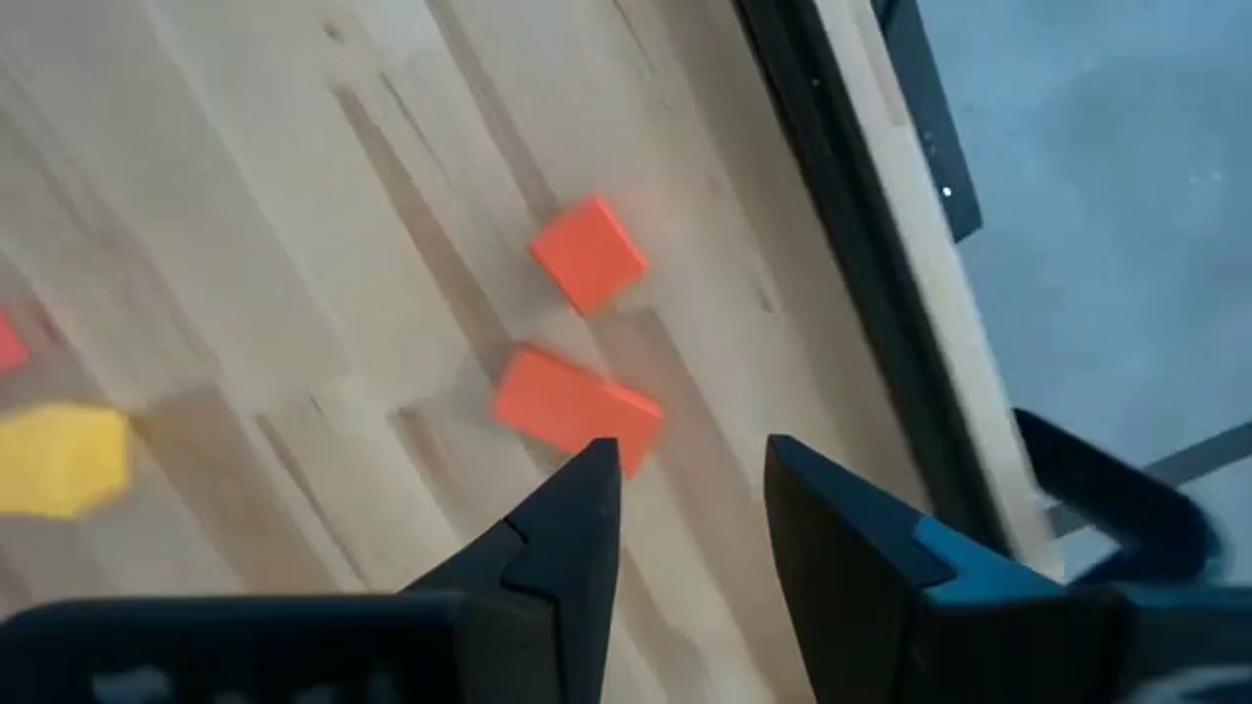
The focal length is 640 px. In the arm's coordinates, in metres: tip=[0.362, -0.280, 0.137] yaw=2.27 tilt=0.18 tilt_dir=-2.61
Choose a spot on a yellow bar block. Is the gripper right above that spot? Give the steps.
Yellow bar block: at (63, 439)
Where the gripper would land: (654, 334)
Offset right in the image ≈ -0.208 m
Offset up in the image ≈ -0.033 m
Image right, in the arm's axes = (cos(yaw), sin(yaw)) = (cos(2.27), sin(2.27)) = (-0.644, 0.765)
Image up, in the arm's axes = (-sin(yaw), cos(yaw)) = (-0.765, -0.644)
Move = offset right · image right + offset up · image up = -0.208 · (-0.644, 0.765) + (-0.033) · (-0.765, -0.644) = (0.159, -0.138) m
Target = tip + move = (0.362, -0.280) + (0.159, -0.138) = (0.521, -0.418) m
Length of the move = √(0.159² + (-0.138)²) = 0.211 m
Lined up (within 0.02 m)? 0.211 ≥ 0.02, so no
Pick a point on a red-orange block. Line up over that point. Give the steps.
Red-orange block: at (583, 251)
Where the gripper would land: (654, 334)
Offset right in the image ≈ -0.025 m
Offset up in the image ≈ 0.033 m
Image right, in the arm's axes = (cos(yaw), sin(yaw)) = (cos(2.27), sin(2.27)) = (-0.644, 0.765)
Image up, in the arm's axes = (-sin(yaw), cos(yaw)) = (-0.765, -0.644)
Move = offset right · image right + offset up · image up = -0.025 · (-0.644, 0.765) + 0.033 · (-0.765, -0.644) = (-0.009, -0.040) m
Target = tip + move = (0.362, -0.280) + (-0.009, -0.040) = (0.353, -0.320) m
Length of the move = √((-0.009)² + (-0.040)²) = 0.041 m
Lined up before the move (within 0.02 m)? 0.041 ≥ 0.02, so no
